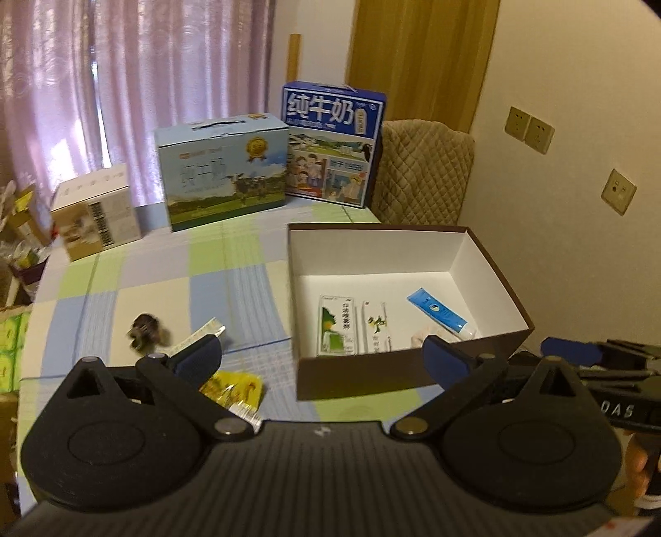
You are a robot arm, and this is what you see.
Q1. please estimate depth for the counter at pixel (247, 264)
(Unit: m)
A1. 0.584 m.

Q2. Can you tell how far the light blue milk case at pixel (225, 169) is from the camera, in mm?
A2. 596 mm.

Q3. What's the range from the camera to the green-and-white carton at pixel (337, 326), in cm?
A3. 45.8 cm.

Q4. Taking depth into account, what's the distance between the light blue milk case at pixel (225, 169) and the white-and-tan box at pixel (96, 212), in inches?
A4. 11.3 in.

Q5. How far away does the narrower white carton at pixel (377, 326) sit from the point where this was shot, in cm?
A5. 46.9 cm.

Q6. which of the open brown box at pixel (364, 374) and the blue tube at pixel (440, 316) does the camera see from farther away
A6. The blue tube.

